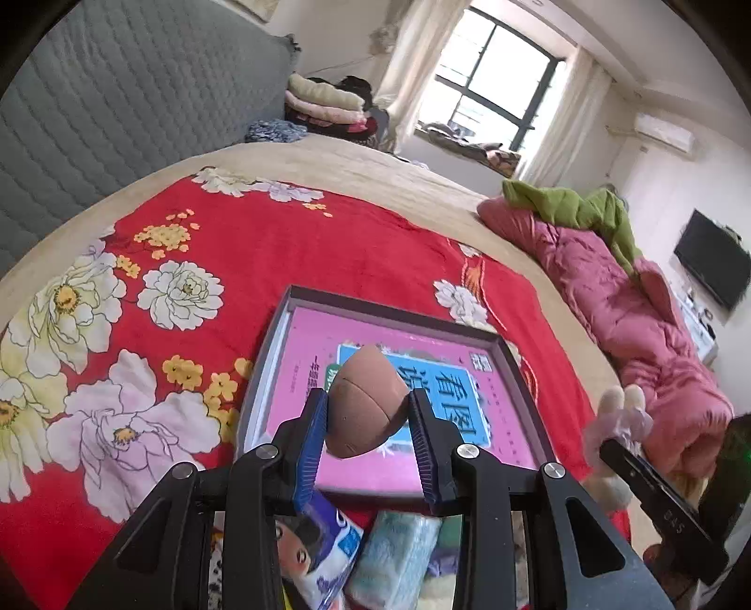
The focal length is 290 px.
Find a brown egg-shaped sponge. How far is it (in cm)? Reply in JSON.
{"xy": [368, 406], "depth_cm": 11.3}
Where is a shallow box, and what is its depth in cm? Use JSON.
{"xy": [399, 313], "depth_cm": 36.2}
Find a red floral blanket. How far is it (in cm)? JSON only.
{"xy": [291, 244], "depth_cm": 42.6}
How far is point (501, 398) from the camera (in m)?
0.333
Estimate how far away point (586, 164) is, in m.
2.214
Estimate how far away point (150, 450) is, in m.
0.145
